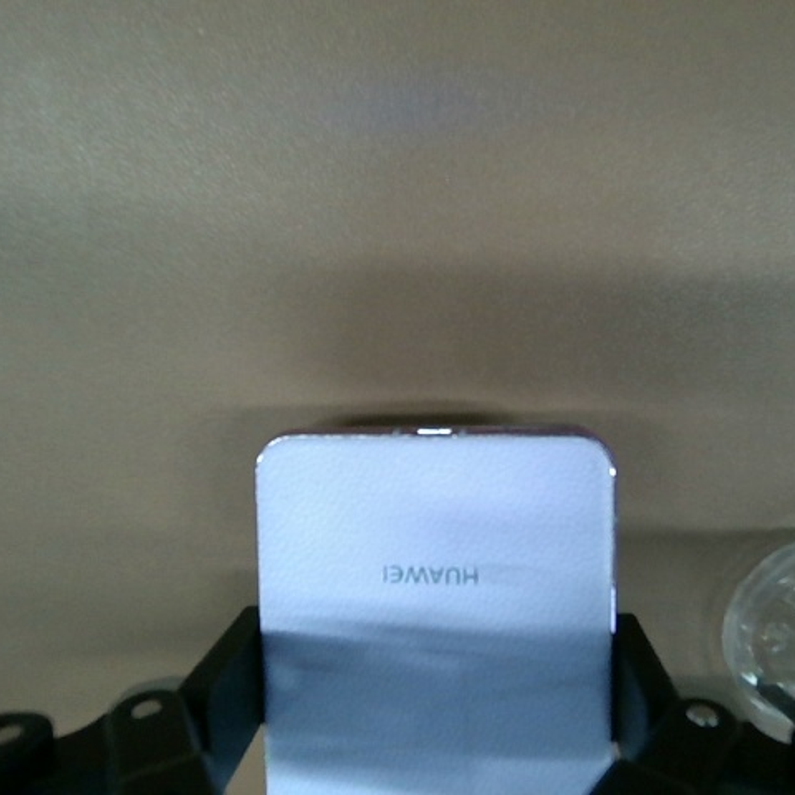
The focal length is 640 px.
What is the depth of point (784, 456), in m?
0.17
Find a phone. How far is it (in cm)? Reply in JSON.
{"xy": [439, 558], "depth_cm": 12.9}
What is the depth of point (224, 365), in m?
0.15
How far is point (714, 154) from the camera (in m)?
0.15
